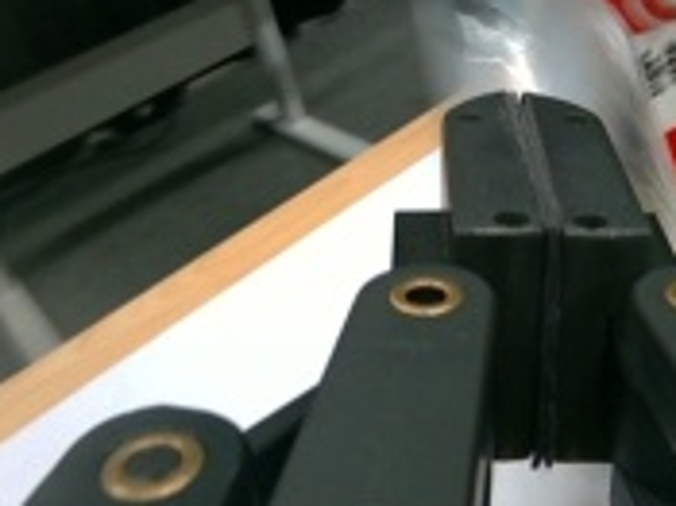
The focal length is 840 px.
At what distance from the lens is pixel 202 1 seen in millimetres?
1917

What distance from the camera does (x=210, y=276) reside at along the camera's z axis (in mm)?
575

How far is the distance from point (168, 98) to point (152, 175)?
31.3 cm

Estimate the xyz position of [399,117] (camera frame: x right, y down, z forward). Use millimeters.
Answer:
(155, -328, 2021)

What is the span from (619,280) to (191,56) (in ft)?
6.316

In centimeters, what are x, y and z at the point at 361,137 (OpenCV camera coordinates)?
(6.2, -27.5, 198.6)

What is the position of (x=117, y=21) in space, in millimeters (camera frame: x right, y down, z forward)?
(-536, -580, 2159)

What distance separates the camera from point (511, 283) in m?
0.088

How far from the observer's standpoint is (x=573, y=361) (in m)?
0.089

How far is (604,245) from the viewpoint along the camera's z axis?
0.275 ft

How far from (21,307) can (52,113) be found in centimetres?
39.4

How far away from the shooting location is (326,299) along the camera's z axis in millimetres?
512

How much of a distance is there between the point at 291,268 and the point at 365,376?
0.476m

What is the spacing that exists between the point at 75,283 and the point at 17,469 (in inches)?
56.08

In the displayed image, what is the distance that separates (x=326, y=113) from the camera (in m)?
2.125

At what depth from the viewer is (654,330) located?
0.072m

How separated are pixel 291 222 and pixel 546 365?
0.513 m

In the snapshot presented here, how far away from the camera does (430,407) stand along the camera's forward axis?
65 mm
